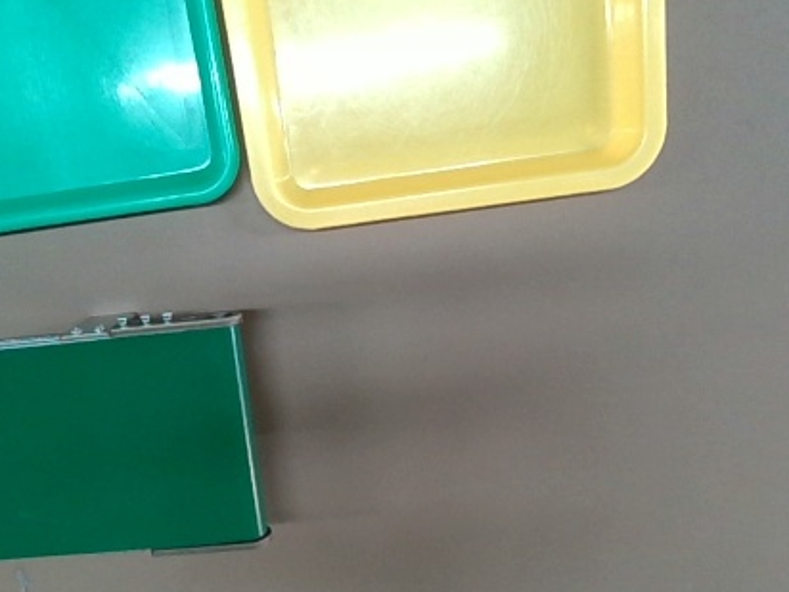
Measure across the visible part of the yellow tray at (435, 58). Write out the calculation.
Physical span ≈ 26.9 cm
Opposite edges: (234, 66), (663, 66)
Apparent span = 663 - 234 = 429 px
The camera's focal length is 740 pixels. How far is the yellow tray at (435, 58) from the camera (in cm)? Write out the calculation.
Depth = focal length · physical span / apparent span = 740 · 26.9 / 429 = 46.4 cm
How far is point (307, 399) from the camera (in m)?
0.550
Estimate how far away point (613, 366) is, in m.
0.536
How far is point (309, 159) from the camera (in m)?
0.501
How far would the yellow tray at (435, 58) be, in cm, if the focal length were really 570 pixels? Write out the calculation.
Depth = focal length · physical span / apparent span = 570 · 26.9 / 429 = 35.7 cm
